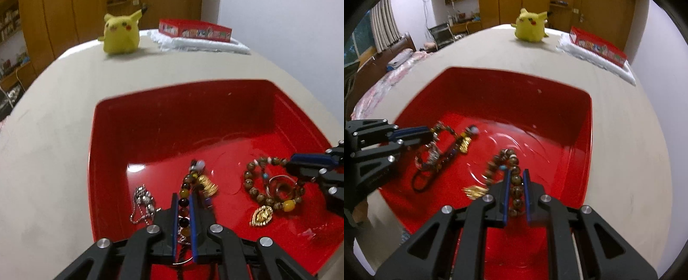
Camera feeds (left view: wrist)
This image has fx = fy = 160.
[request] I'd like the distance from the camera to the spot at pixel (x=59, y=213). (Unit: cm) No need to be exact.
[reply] 15 centimetres
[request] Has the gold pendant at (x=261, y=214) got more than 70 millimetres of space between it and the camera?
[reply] Yes
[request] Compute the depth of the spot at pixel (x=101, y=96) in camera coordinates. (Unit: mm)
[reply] 300 millimetres
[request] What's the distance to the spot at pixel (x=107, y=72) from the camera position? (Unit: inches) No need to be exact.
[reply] 15 inches
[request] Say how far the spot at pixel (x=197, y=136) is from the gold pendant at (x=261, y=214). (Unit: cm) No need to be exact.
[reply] 13 centimetres
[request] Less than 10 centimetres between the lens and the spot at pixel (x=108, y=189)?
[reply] No
